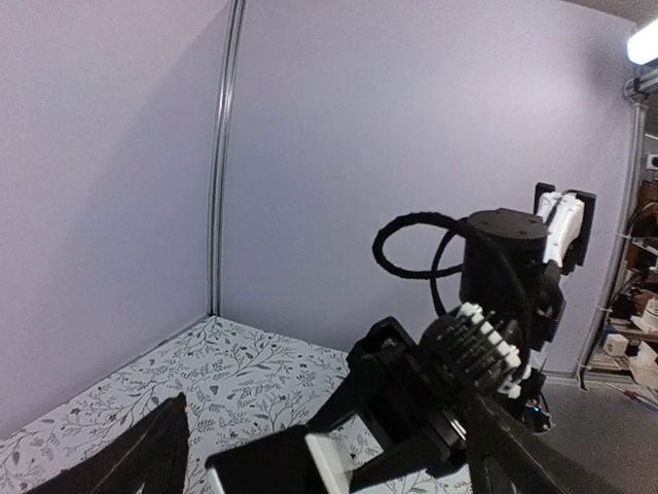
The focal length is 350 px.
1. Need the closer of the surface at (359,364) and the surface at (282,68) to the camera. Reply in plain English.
The surface at (359,364) is the nearer one.
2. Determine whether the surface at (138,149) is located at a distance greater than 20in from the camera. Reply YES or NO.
YES.
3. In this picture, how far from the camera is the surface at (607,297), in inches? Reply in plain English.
The camera is 25.6in from the surface at (607,297).
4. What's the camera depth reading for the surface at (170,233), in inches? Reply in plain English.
Roughly 30.0in from the viewpoint.
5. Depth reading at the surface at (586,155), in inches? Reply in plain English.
It's about 25.0in away.
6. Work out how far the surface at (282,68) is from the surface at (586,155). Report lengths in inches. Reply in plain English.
It's about 30.0in.
